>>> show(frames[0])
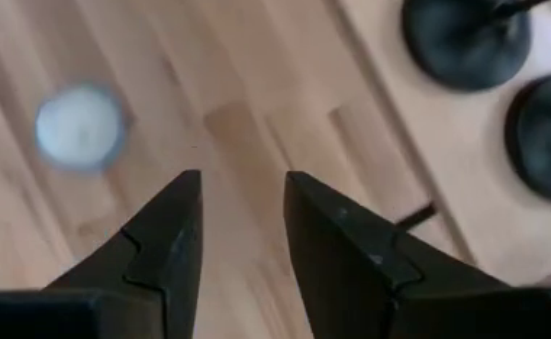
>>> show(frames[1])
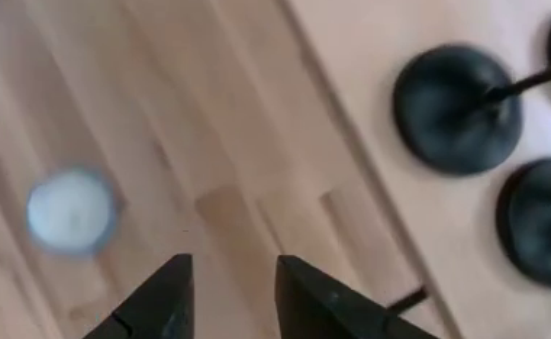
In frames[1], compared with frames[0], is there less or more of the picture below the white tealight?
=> less
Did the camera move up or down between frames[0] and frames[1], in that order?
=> up
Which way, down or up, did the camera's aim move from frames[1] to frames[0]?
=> down
